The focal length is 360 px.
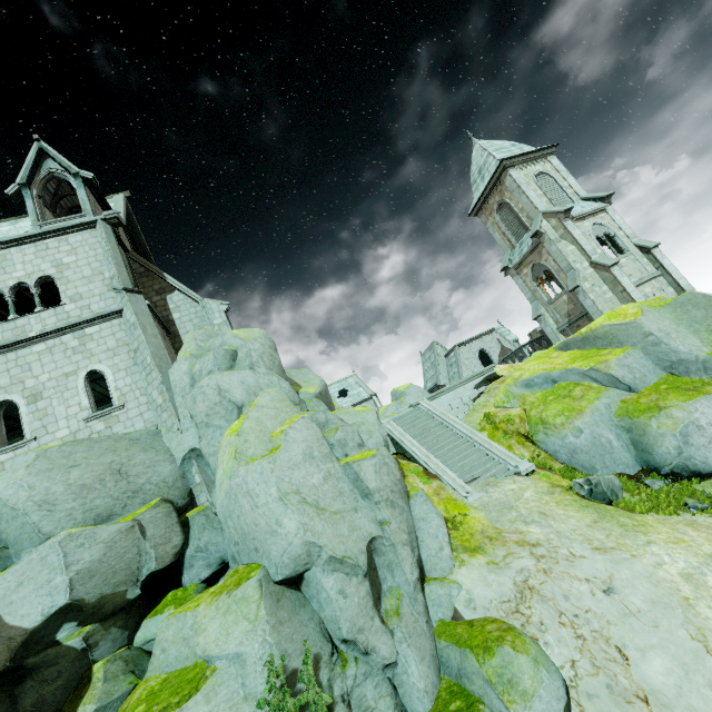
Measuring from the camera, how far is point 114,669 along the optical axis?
8.36 metres

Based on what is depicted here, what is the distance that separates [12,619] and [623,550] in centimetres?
1544

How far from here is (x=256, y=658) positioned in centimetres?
683

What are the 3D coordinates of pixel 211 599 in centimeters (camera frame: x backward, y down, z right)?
(-790, 539, -320)

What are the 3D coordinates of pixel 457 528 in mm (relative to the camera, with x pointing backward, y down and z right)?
(-11953, 5808, 3418)

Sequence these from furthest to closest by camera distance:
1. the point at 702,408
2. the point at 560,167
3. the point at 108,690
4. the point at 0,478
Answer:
the point at 560,167 → the point at 702,408 → the point at 0,478 → the point at 108,690

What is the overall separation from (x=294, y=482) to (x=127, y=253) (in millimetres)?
18291

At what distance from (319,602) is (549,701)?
16.3 feet

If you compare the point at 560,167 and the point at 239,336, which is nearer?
the point at 239,336

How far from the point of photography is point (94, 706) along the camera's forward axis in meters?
7.57

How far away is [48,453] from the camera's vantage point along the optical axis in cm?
1073

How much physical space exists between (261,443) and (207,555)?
468 centimetres

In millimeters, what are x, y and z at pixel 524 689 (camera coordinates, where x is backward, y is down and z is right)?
(-7305, 6837, 3458)

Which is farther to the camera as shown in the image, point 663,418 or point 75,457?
point 663,418

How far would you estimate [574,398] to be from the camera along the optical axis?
1623 cm

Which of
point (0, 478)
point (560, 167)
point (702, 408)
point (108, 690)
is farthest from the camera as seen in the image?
point (560, 167)

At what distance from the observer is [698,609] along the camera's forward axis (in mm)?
8031

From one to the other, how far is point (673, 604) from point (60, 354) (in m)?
21.4

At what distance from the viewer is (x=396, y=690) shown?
806 centimetres

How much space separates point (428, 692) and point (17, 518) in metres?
11.3

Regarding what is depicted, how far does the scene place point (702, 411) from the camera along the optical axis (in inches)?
532

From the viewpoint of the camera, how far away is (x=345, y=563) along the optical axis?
806 centimetres

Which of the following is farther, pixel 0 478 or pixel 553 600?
pixel 0 478
